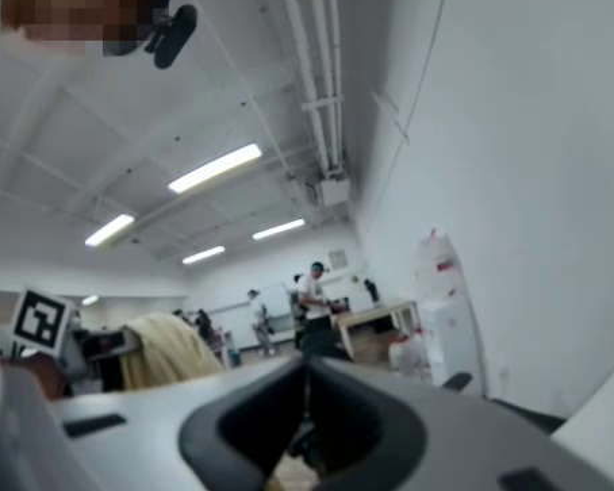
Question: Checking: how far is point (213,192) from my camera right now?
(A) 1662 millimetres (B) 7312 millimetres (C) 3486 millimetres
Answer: C

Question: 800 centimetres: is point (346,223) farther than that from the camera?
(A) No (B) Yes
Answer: A

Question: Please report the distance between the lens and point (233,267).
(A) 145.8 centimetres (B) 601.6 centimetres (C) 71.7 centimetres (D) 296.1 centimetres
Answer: B

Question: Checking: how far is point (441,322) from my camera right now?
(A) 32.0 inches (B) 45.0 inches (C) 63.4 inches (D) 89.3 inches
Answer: B

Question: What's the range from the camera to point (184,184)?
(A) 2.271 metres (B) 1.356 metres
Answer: A

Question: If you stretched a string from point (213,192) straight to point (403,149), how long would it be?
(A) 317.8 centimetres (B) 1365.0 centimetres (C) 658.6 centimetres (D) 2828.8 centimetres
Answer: A

